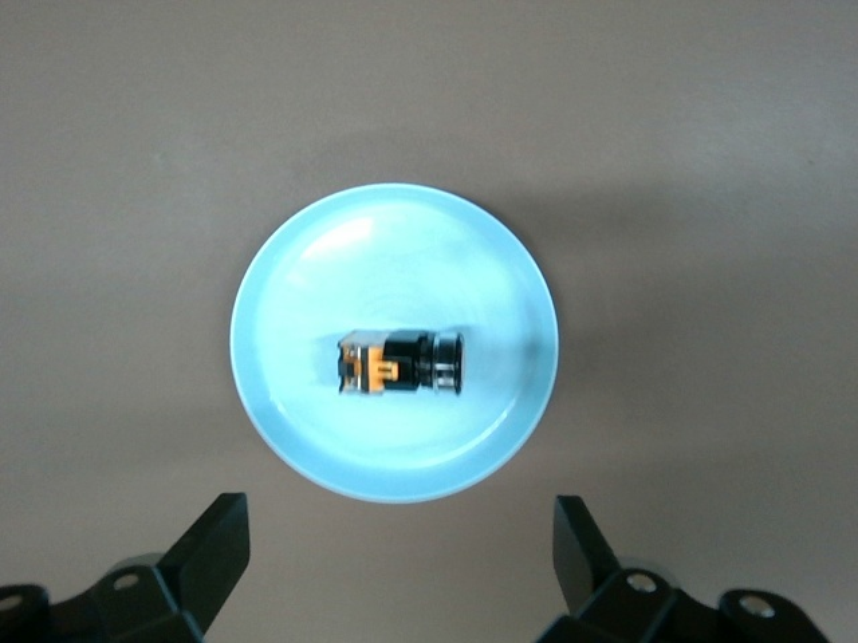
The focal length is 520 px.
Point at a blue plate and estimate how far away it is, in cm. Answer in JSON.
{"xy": [392, 255], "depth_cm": 29.3}
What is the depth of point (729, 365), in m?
0.316
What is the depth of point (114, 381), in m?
0.315
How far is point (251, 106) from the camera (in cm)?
28.3
